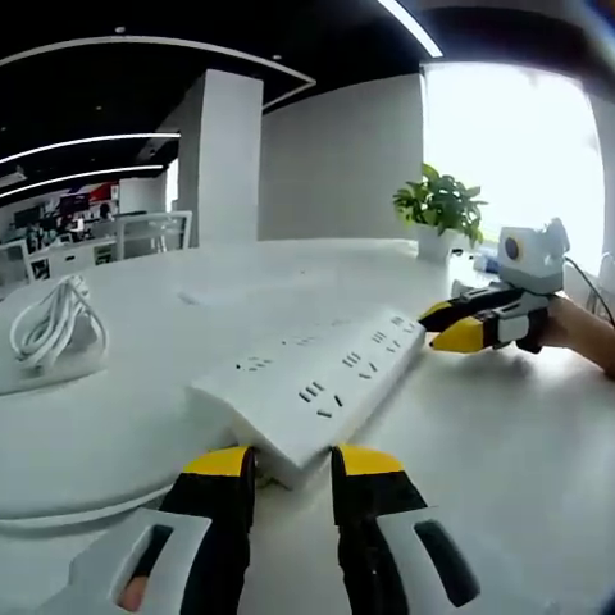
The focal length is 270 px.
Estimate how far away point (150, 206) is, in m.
4.989
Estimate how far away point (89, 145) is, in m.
3.112
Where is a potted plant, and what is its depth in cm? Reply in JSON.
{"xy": [436, 204], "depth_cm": 78.0}
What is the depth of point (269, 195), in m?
3.412
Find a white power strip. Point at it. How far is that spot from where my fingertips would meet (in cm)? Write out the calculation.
Where the fingertips would meet: pixel (284, 424), depth ~ 12.4 cm
White power strip: pixel (296, 396), depth ~ 13.0 cm
Forward = object depth - fingertip depth = 13.0 - 12.4 = 0.6 cm
Right of the fingertips ~ 0.6 cm
Down from the fingertips ~ -1.3 cm
Total distance = sqrt(forward**2 + right**2 + down**2) = sqrt(0.6**2 + 0.6**2 + (-1.3)**2) = 1.6 cm
